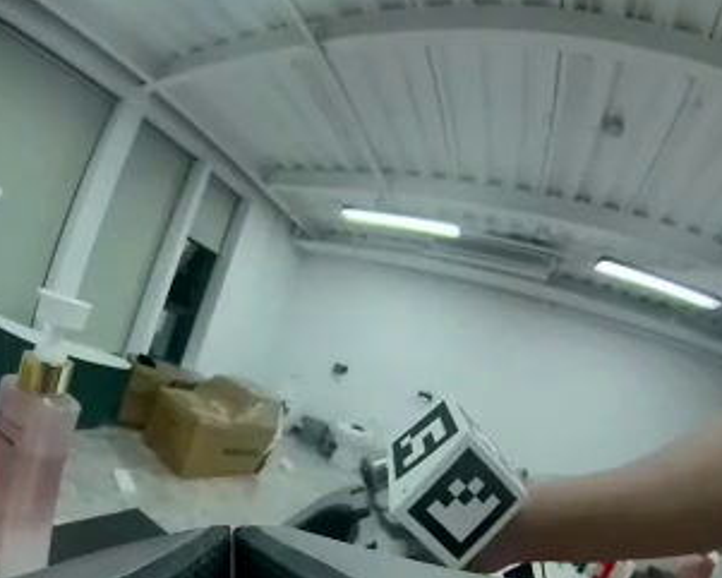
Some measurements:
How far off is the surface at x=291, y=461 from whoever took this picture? That's 3.17 m.
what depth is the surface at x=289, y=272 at Estimated at 5.10 m.
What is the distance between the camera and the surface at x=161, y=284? Its depth is about 3.11 m.
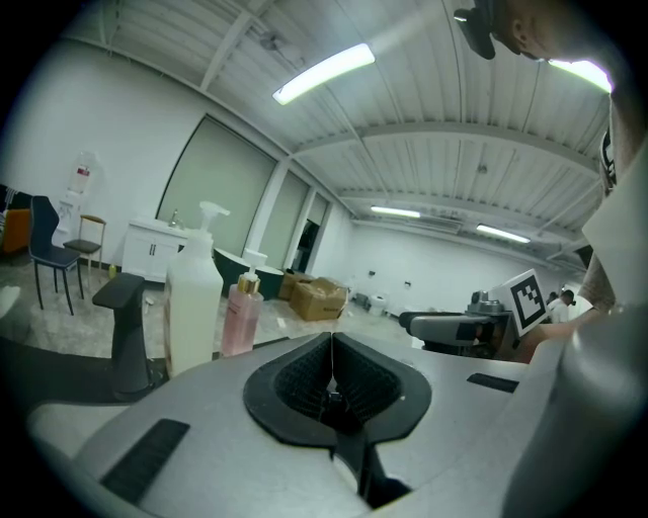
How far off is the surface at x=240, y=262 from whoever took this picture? That's 2.03 m.
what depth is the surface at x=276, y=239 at Estimated at 3.27 m.
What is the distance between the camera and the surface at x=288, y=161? Its depth is about 2.85 m.
